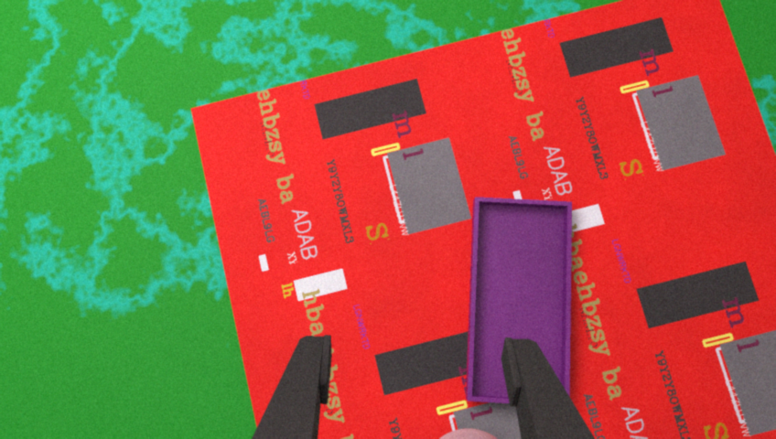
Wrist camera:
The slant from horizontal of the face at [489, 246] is 0 deg.
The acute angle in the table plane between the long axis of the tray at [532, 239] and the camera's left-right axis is 87 deg.
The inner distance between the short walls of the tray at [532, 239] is 10.9 cm.
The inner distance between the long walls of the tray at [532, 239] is 5.1 cm.
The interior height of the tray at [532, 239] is 1.0 cm.
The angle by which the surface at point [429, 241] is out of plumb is 90 deg.
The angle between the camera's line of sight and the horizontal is 81 deg.
